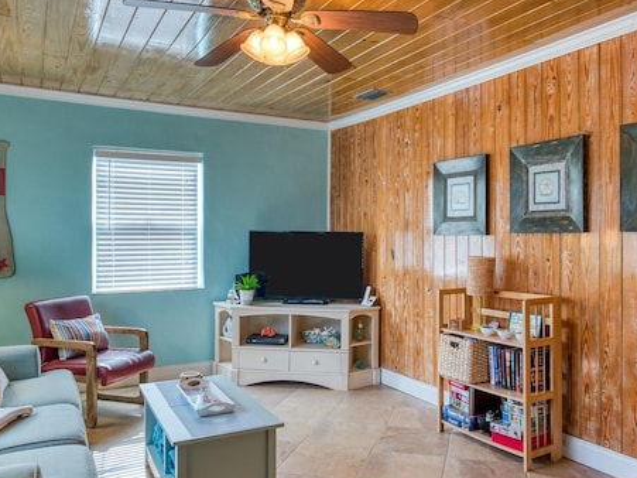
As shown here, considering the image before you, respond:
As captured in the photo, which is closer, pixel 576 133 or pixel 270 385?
pixel 576 133

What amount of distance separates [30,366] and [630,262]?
3.53 meters

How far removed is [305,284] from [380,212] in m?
0.95

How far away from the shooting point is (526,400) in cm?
283

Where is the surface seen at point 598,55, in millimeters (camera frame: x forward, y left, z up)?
(2782, -1574, 1030)

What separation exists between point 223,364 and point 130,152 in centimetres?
206

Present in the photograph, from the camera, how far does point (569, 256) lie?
2.97m

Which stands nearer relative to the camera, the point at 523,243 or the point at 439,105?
the point at 523,243

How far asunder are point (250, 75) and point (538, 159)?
6.89 ft

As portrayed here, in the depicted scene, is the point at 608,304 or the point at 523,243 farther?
the point at 523,243

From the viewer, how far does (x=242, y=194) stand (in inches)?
200

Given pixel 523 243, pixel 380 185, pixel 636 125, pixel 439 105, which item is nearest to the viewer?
pixel 636 125

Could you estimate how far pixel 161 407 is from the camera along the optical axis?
8.72 feet

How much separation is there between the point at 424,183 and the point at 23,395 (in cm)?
302

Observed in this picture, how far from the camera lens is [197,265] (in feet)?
16.2

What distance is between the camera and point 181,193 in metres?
4.85

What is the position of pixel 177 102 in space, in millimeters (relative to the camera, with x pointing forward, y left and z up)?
(4679, 1247, 1215)

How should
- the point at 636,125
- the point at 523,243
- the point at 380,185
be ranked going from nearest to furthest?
the point at 636,125, the point at 523,243, the point at 380,185

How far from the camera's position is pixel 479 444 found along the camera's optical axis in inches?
128

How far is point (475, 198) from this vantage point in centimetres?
362

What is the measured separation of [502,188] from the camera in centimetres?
342

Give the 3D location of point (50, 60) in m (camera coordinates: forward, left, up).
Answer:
(3.58, 1.79, 1.20)

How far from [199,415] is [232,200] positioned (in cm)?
283
